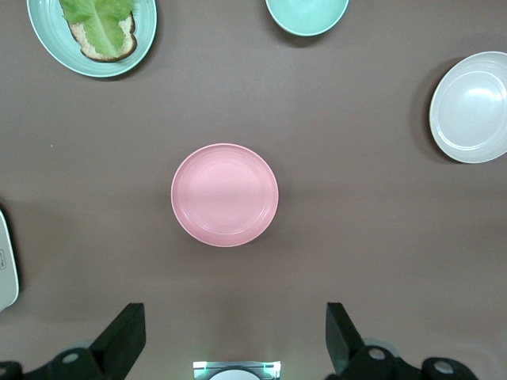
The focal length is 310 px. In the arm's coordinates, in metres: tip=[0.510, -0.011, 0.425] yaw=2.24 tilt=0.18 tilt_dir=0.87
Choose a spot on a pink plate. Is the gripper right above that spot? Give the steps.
Pink plate: pixel (224, 189)
Going straight down, the gripper lands at: (241, 167)
Offset right in the picture ≈ -0.033 m
Offset up in the picture ≈ -0.042 m
Picture right, in the arm's axes = (cos(yaw), sin(yaw)) = (cos(2.24), sin(2.24)) = (-0.620, 0.784)
Picture up, in the arm's axes = (-sin(yaw), cos(yaw)) = (-0.784, -0.620)
Move = offset right * picture right + offset up * picture up = -0.033 * (-0.620, 0.784) + (-0.042) * (-0.784, -0.620) = (0.053, 0.000) m
Target = tip + move = (0.510, -0.011) + (0.053, 0.000) = (0.563, -0.011) m
Distance to move = sqrt(0.053^2 + 0.000^2) = 0.053 m
Lined up (within 0.02 m)? 0.053 >= 0.02, so no
